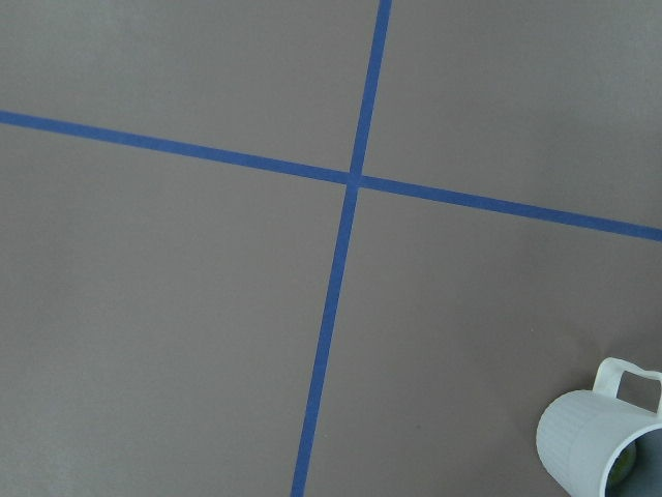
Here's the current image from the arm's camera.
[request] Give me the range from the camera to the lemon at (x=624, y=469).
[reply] About 35.1 cm from the camera.
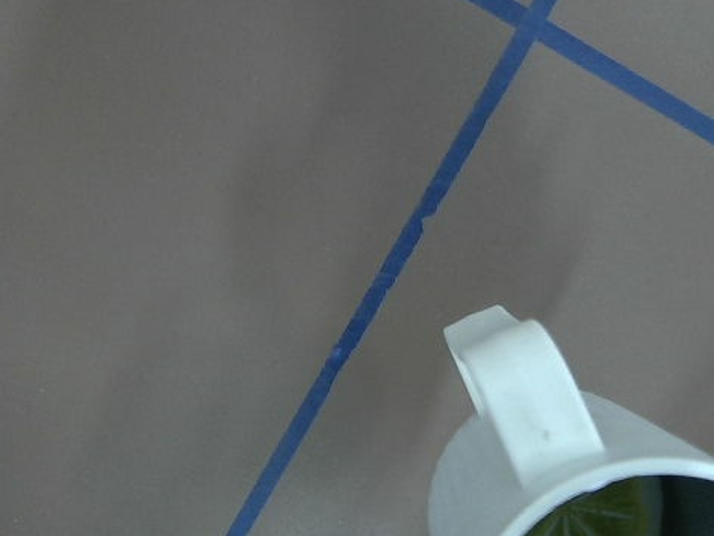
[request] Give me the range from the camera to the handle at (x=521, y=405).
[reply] About 14.5 cm from the camera.
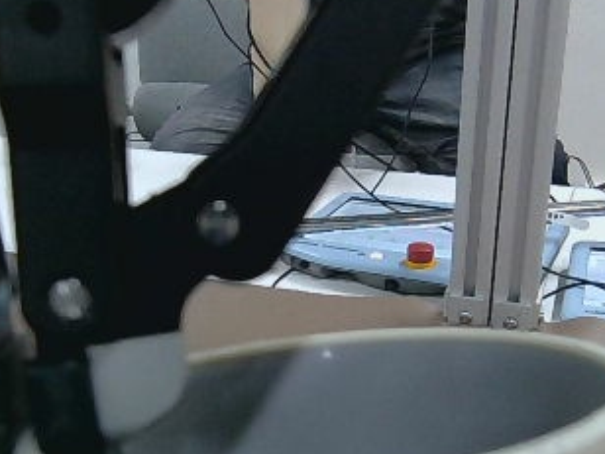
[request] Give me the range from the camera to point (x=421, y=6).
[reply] About 11.5 cm from the camera.
